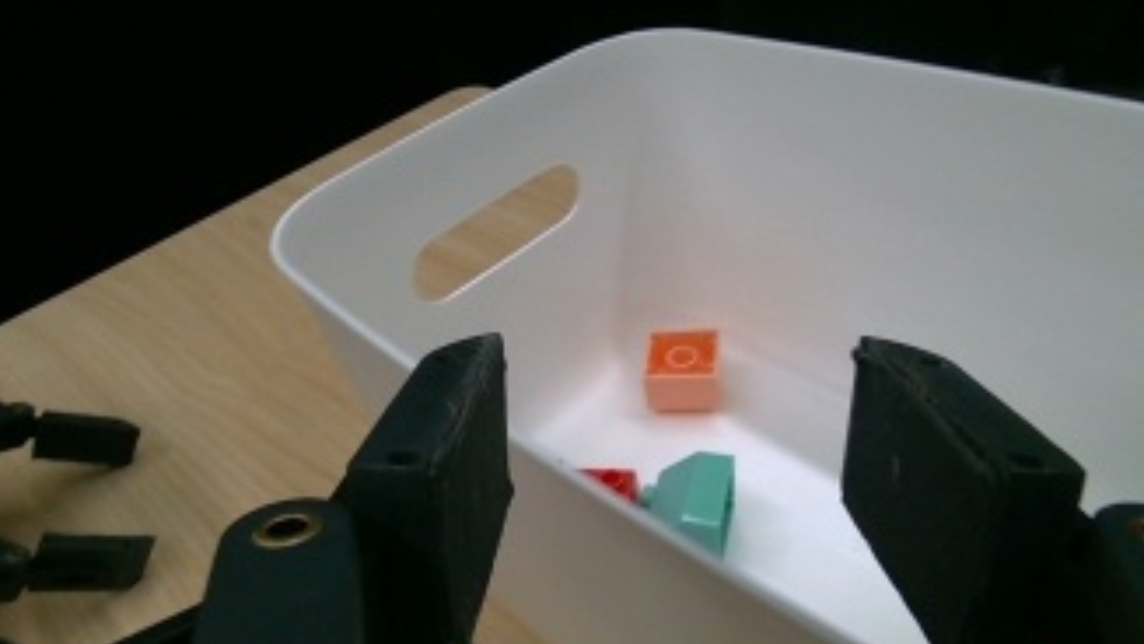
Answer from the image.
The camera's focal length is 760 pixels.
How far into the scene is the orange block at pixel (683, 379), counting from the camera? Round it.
32 centimetres

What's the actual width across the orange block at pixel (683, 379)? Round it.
3 centimetres

